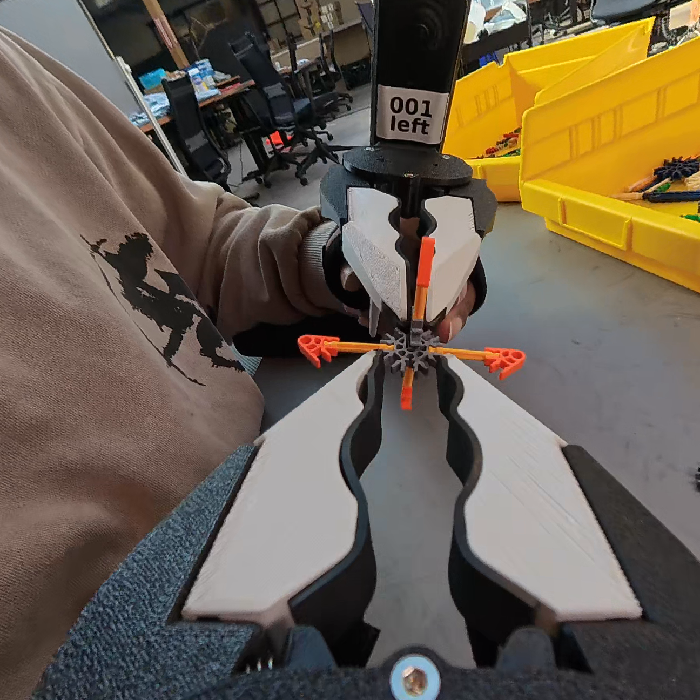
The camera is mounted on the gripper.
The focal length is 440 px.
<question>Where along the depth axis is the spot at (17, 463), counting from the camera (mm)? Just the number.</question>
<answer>192</answer>
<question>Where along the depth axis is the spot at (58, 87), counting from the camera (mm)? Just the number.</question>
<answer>350</answer>
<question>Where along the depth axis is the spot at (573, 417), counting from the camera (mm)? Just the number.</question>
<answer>226</answer>
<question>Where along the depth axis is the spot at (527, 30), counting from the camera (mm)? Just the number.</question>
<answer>2243</answer>
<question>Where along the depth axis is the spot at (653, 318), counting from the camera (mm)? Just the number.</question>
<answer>264</answer>
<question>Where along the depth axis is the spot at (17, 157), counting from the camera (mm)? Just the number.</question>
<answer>290</answer>
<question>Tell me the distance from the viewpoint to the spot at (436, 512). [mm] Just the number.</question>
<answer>213</answer>
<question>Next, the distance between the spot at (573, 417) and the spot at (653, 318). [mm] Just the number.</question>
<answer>102</answer>
